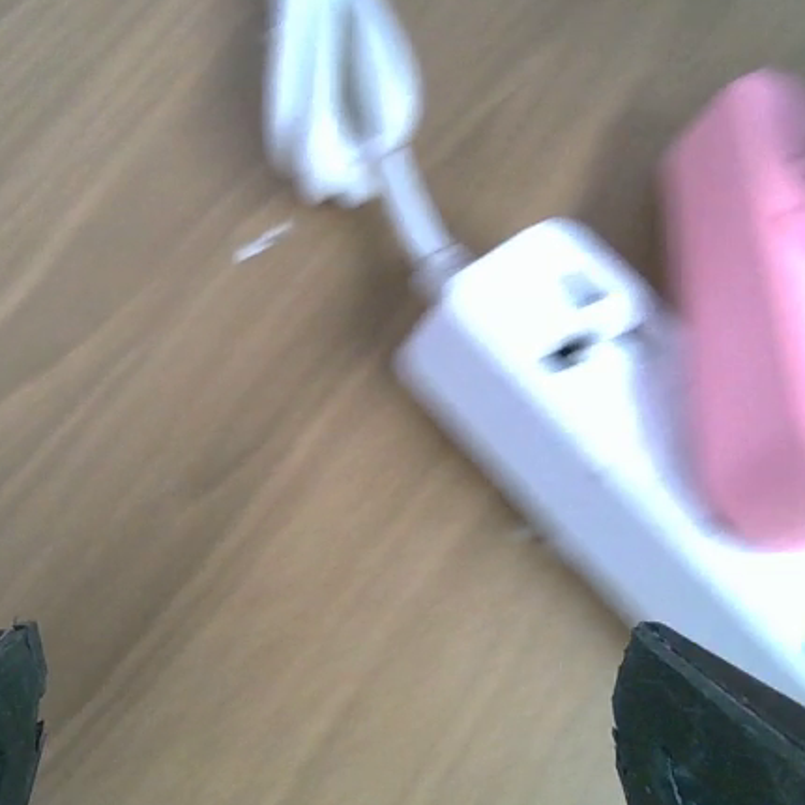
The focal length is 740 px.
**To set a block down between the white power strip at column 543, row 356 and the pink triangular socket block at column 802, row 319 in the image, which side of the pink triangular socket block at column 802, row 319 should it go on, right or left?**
left

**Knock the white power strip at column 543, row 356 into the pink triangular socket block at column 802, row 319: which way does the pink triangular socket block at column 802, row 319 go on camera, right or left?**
right

